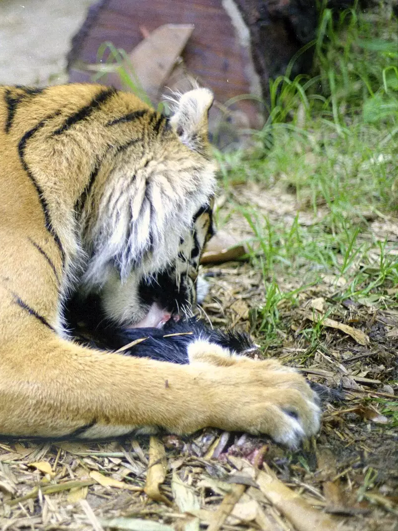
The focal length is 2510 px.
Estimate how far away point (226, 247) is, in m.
3.722
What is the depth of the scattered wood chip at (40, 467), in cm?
323.4
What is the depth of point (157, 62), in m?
4.032
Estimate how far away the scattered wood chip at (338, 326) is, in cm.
344.5
